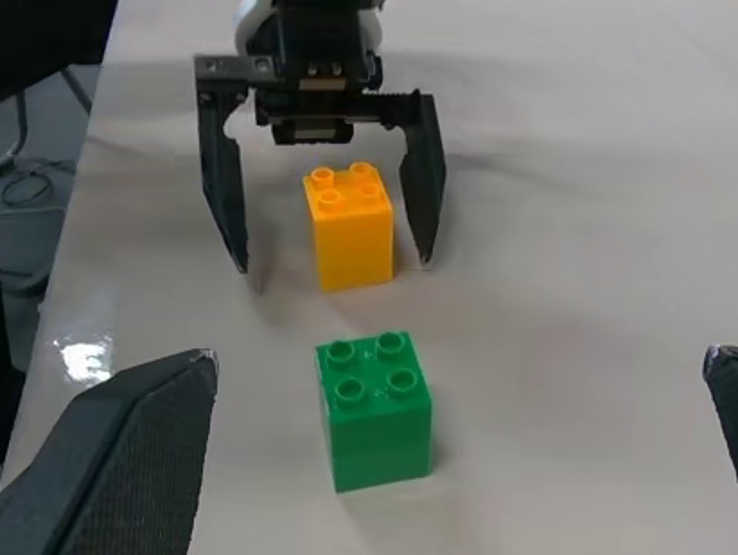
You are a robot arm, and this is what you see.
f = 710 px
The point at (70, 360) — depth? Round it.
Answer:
26 cm
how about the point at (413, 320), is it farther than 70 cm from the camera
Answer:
nope
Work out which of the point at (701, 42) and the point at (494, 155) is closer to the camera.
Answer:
the point at (494, 155)
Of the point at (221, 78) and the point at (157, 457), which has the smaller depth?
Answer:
the point at (157, 457)
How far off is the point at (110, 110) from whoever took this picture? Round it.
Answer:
40 cm
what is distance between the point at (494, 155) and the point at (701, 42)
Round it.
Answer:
23 cm
